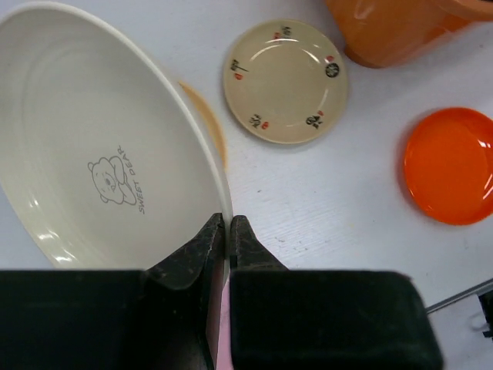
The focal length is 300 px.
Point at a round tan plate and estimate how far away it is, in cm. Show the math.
Position in the image: (285, 77)
Edges: (223, 81), (347, 81)
Apparent span = 347 - 223 = 124 px
Actual span ≈ 15.1 cm
Depth = focal length × actual span / apparent span = 300 × 15.1 / 124 = 36.5 cm
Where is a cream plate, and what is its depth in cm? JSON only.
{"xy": [113, 177], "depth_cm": 18.7}
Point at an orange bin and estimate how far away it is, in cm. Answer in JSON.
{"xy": [387, 32], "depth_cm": 29.7}
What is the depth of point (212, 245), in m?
0.101
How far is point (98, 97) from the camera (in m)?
0.169
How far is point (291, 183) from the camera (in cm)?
37.8
